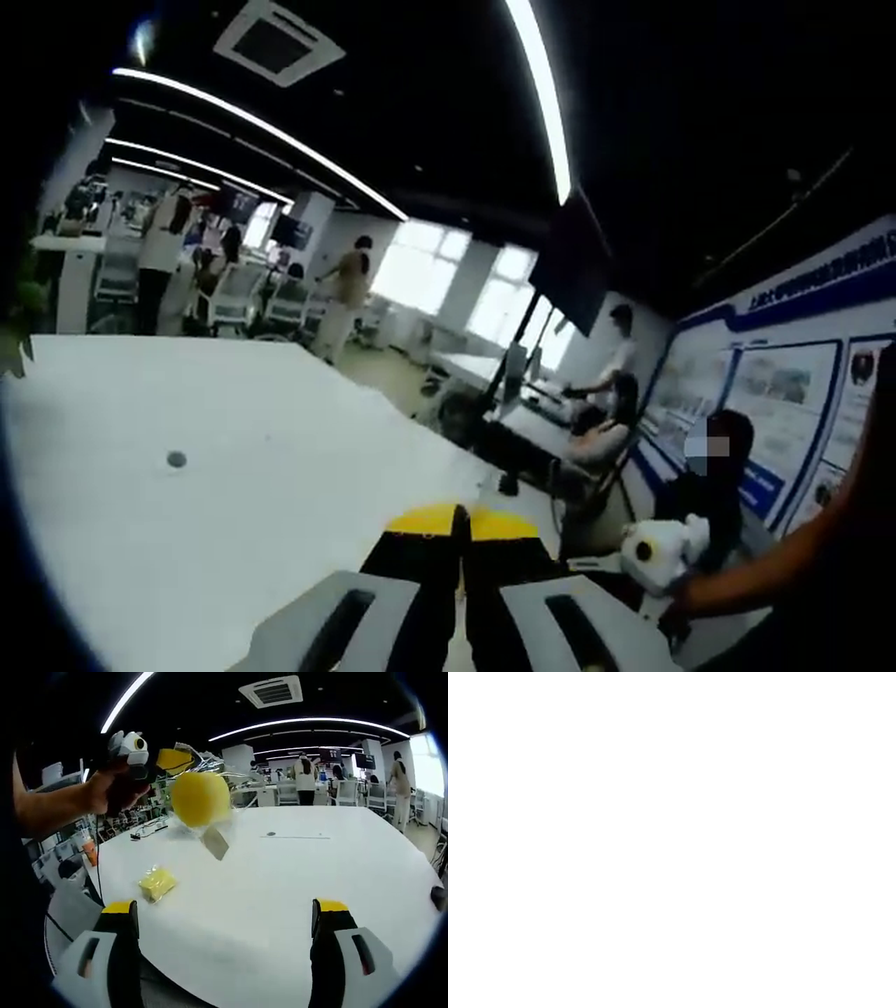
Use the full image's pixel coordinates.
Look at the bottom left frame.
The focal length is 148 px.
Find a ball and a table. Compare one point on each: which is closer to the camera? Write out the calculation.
Ball: pixel (200, 797), depth ≈ 16.5 cm
Table: pixel (294, 874), depth ≈ 33.7 cm
Compare the depths: 16.5 < 33.7
Closer: ball
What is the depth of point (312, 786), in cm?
220.2
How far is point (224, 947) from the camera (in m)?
0.196
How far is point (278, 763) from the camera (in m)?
5.415
